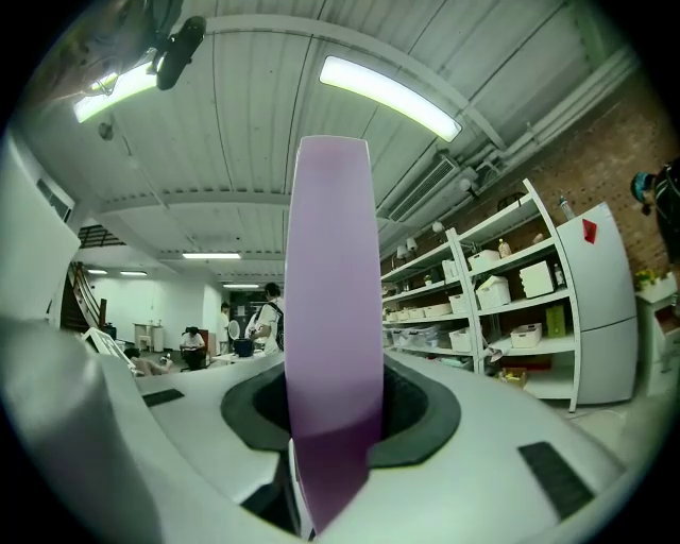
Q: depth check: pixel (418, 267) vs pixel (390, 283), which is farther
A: Pixel (390, 283)
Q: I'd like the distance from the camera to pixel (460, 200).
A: 2.04 meters
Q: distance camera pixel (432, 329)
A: 2.00 meters
